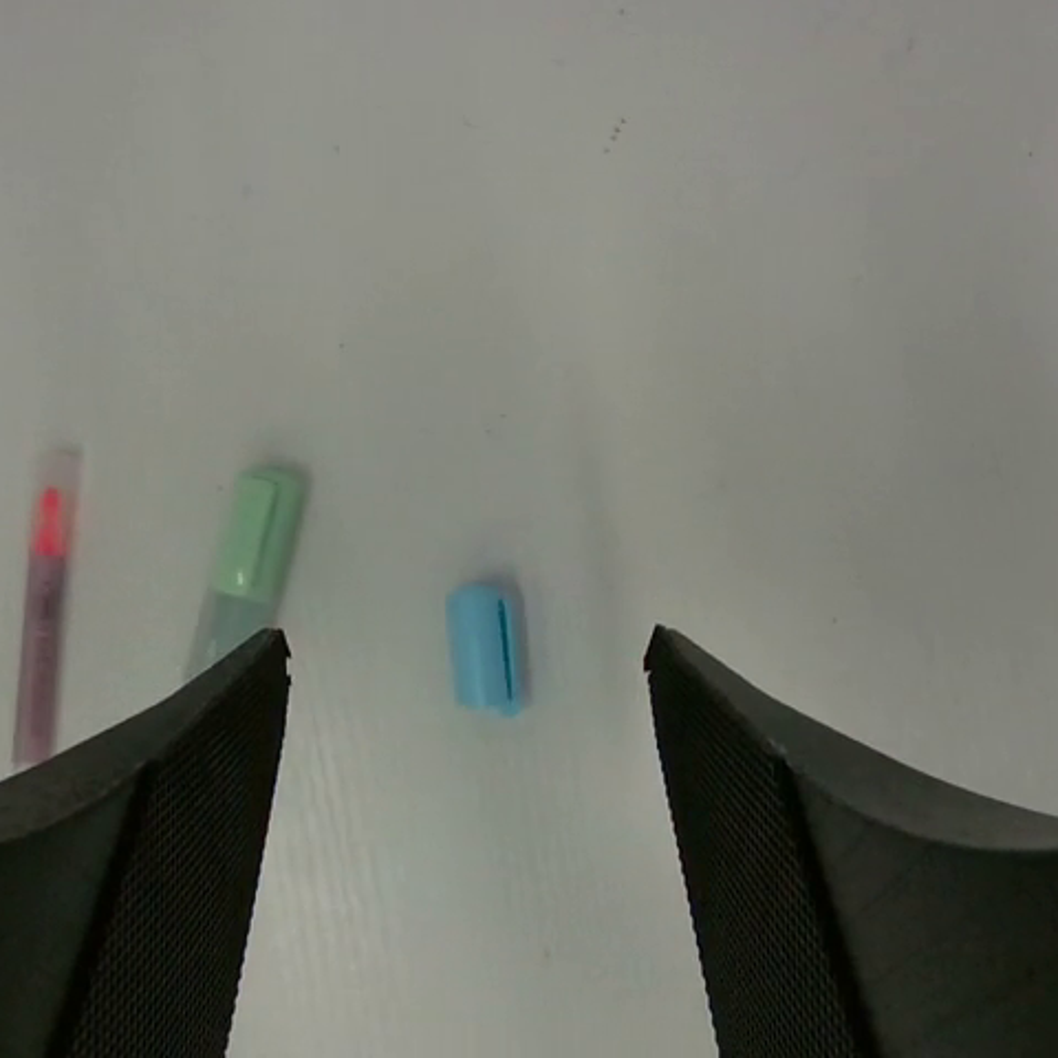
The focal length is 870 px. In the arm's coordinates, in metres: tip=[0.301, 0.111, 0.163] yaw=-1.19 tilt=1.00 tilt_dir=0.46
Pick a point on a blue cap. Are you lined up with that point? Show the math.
Blue cap: pixel (483, 611)
Where the gripper would land, going straight down: (526, 645)
Offset right in the picture: about -0.013 m
Offset up in the picture: about 0.011 m
Picture right, in the arm's axes = (cos(yaw), sin(yaw)) = (cos(-1.19), sin(-1.19)) = (0.372, -0.928)
Picture up, in the arm's axes = (-sin(yaw), cos(yaw)) = (0.928, 0.372)
Move = offset right * picture right + offset up * picture up = -0.013 * (0.372, -0.928) + 0.011 * (0.928, 0.372) = (0.005, 0.016) m
Goal = tip + move = (0.301, 0.111) + (0.005, 0.016) = (0.306, 0.127) m
Distance to move = sqrt(0.005^2 + 0.016^2) = 0.017 m
Lined up (within 0.02 m)? 0.017 < 0.02, so yes
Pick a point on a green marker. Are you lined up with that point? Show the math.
Green marker: pixel (252, 556)
Where the gripper would land, going straight down: (526, 645)
Offset right in the picture: about -0.092 m
Offset up in the picture: about 0.030 m
Picture right, in the arm's axes = (cos(yaw), sin(yaw)) = (cos(-1.19), sin(-1.19)) = (0.372, -0.928)
Picture up, in the arm's axes = (-sin(yaw), cos(yaw)) = (0.928, 0.372)
Move = offset right * picture right + offset up * picture up = -0.092 * (0.372, -0.928) + 0.030 * (0.928, 0.372) = (-0.006, 0.097) m
Goal = tip + move = (0.301, 0.111) + (-0.006, 0.097) = (0.295, 0.208) m
Distance to move = sqrt((-0.006)^2 + 0.097^2) = 0.097 m
Lined up (within 0.02 m)? 0.097 >= 0.02, so no
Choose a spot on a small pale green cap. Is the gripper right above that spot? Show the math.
Small pale green cap: pixel (267, 505)
Where the gripper would land, going straight down: (526, 645)
Offset right in the picture: about -0.087 m
Offset up in the picture: about 0.048 m
Picture right, in the arm's axes = (cos(yaw), sin(yaw)) = (cos(-1.19), sin(-1.19)) = (0.372, -0.928)
Picture up, in the arm's axes = (-sin(yaw), cos(yaw)) = (0.928, 0.372)
Move = offset right * picture right + offset up * picture up = -0.087 * (0.372, -0.928) + 0.048 * (0.928, 0.372) = (0.012, 0.099) m
Goal = tip + move = (0.301, 0.111) + (0.012, 0.099) = (0.313, 0.210) m
Distance to move = sqrt(0.012^2 + 0.099^2) = 0.100 m
Lined up (within 0.02 m)? 0.100 >= 0.02, so no
